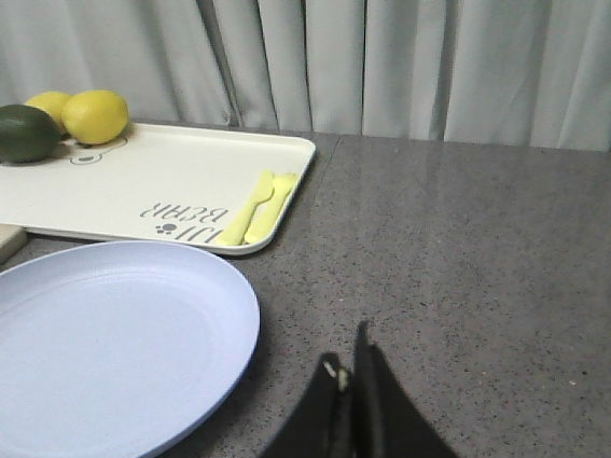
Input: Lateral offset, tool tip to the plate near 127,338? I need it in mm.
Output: 163mm to the left to line up with the plate near 127,338.
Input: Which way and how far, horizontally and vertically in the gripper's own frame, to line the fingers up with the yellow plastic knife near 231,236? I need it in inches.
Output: To center the yellow plastic knife near 231,236 on the tool axis, the gripper moves 4.3in to the left and 3.8in down.
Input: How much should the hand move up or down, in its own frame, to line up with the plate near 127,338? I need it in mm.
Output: The gripper's vertical error to the plate near 127,338, expressed in its own frame, is 132mm down.
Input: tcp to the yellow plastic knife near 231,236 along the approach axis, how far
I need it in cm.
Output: About 37.4cm along the axis.
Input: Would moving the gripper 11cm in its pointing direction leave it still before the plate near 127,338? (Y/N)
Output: Y
